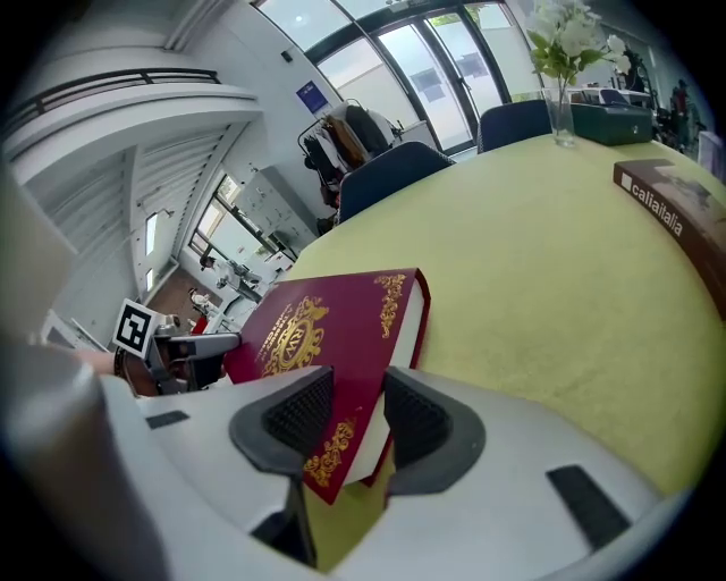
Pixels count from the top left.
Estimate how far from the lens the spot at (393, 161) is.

Close to 0.423 m.

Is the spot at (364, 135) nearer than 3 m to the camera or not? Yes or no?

yes

